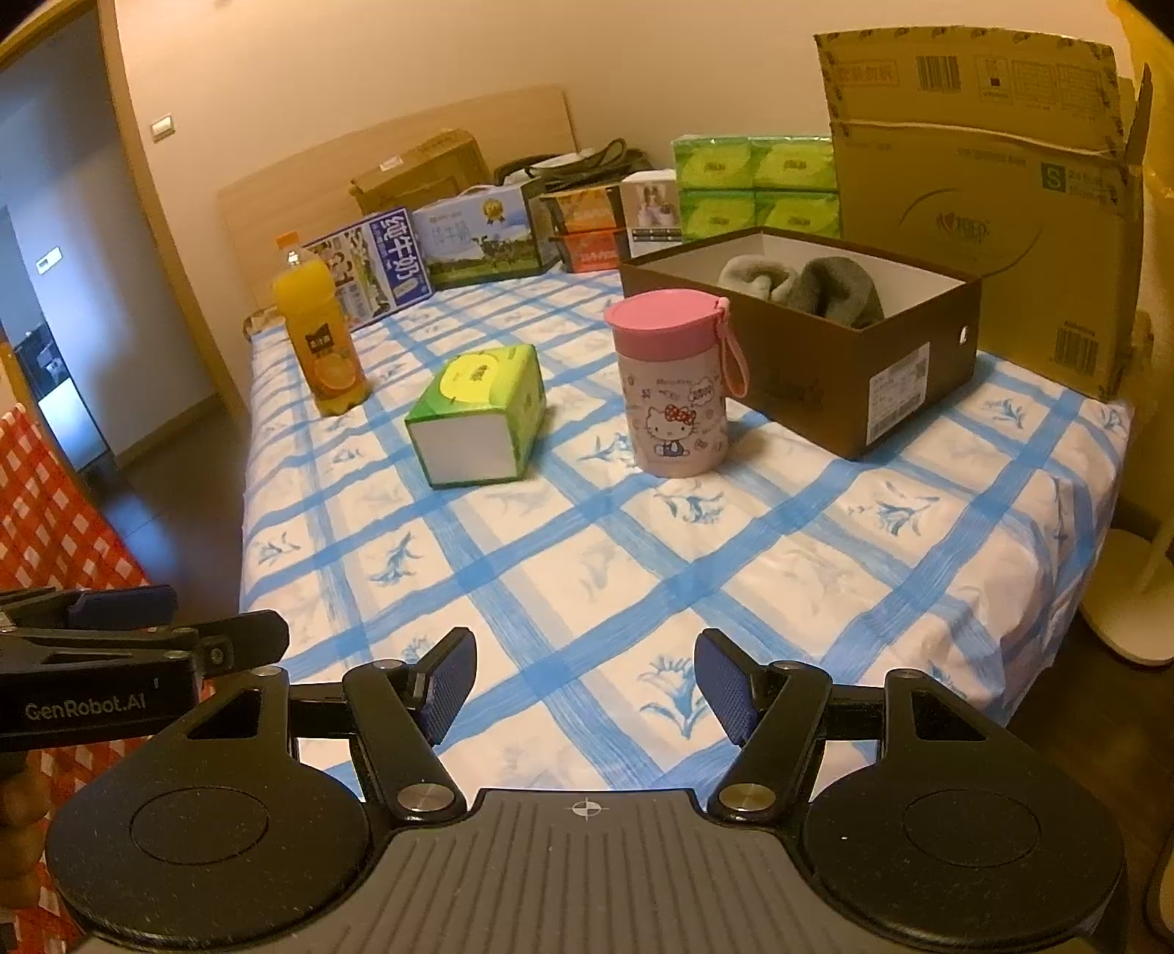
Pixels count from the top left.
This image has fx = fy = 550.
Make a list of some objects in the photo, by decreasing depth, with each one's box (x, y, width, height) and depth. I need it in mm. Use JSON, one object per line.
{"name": "small cardboard box", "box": [350, 129, 142, 86], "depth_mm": 1514}
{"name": "small cardboard box", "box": [413, 180, 145, 109], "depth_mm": 1065}
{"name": "small cardboard box", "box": [307, 208, 126, 122], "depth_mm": 1052}
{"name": "orange box", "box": [554, 228, 76, 44], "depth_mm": 1005}
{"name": "small cardboard box", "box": [541, 182, 83, 54], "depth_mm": 952}
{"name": "small cardboard box", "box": [620, 169, 62, 88], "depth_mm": 846}
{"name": "orange juice bottle", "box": [273, 233, 98, 183], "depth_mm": 676}
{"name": "small cardboard box", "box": [755, 190, 85, 48], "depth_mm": 661}
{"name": "small cardboard box", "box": [750, 136, 87, 56], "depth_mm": 625}
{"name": "gray cloth", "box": [718, 255, 166, 74], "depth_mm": 518}
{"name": "green milk box", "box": [405, 344, 141, 143], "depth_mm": 468}
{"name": "pink cup", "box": [605, 289, 143, 189], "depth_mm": 399}
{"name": "brown open box", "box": [620, 227, 361, 232], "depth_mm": 398}

